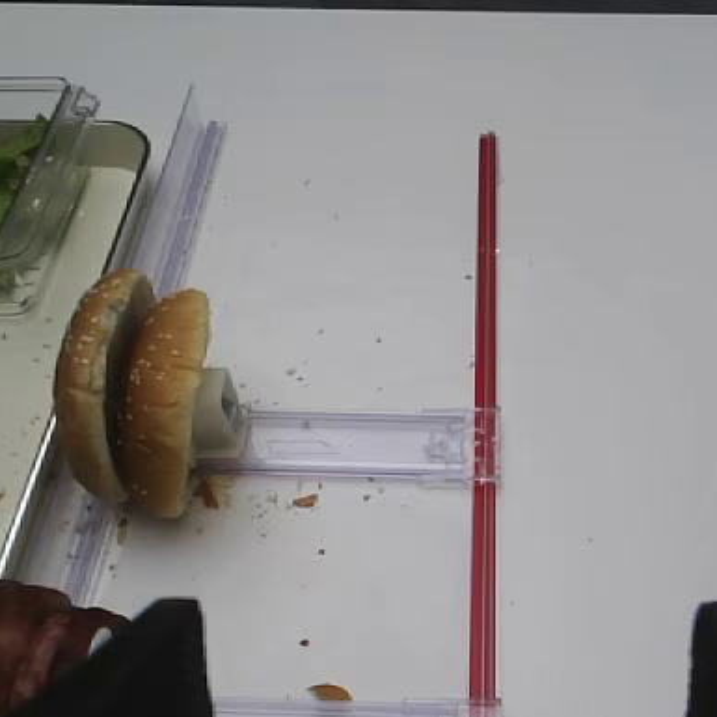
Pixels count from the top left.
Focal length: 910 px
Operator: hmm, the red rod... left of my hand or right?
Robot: Right.
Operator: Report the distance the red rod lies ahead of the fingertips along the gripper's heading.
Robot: 21.4 cm.
